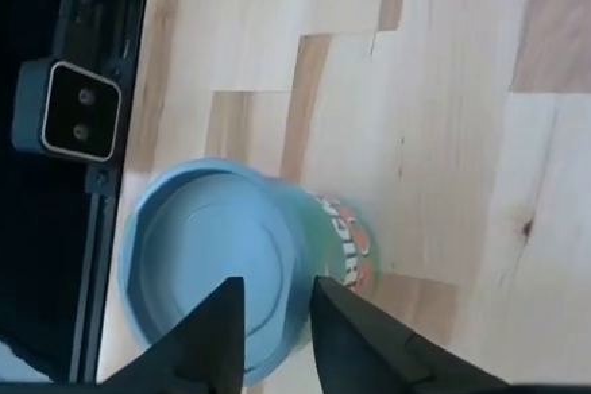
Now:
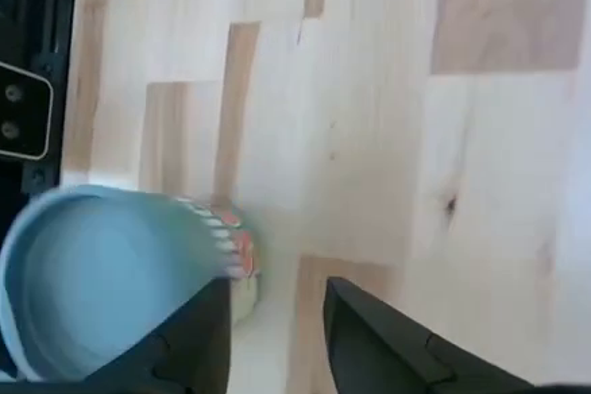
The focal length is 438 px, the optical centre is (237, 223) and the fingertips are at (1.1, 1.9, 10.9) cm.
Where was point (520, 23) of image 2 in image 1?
out of view
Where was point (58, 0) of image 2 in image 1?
[129, 8]
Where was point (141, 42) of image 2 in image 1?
[208, 51]
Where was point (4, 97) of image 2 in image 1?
[77, 100]
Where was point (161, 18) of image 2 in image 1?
[230, 28]
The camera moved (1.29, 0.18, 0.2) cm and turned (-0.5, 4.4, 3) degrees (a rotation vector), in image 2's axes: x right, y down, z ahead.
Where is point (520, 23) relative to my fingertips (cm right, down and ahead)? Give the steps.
In image 1: out of view, so can't triangulate
Depth by eye ≈ 15.7 cm
Right of the camera ≈ 10.3 cm
Down from the camera ≈ -7.3 cm
Offset = (right, down, depth) − fingertips = (10.3, -7.3, 15.7) − (1.1, 1.9, 10.9) = (9.2, -9.2, 4.8) cm
Between the fingers? no
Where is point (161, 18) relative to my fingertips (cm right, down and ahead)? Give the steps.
In image 1: (230, 28)
Lens distortion: small
Corrected for the turn = (230, 28) rotated by (0.5, -4.4, -3) degrees = (186, 24)
Shift in x = 186 − 161 = 25 px
Pixels from centre = 186 − 237 = -51 px
Depth = (focal length × move right − pixels from centre × move ahead) / shift = (438 × 1.29 − (-51) × 0.2) / 25 = (565.02 − (-10.2)) / 25 = 575.22 / 25 = 23.0 cm
Right of the camera = (x − centre x) × depth / focal length = (161 − 237) × 23.0 / 438 = -4.0 cm
Down from the camera = (y − centre y) × depth / focal length = (18 − 223) × 23.0 / 438 = -10.8 cm
Offset = (right, down, depth) − fingertips = (-4.0, -10.8, 23.0) − (1.1, 1.9, 10.9) = (-5.1, -12.7, 12.1) cm
Between the fingers? no
